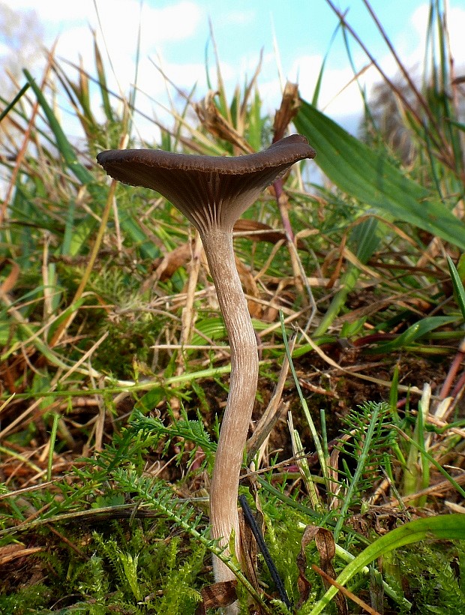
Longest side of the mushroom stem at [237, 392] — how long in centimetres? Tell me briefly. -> Somewhere around 6.1 centimeters.
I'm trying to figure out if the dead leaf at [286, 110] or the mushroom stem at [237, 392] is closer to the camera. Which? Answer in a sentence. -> The mushroom stem is in front.
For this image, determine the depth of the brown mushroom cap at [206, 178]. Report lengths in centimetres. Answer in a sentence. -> I'd say 12.8 centimeters.
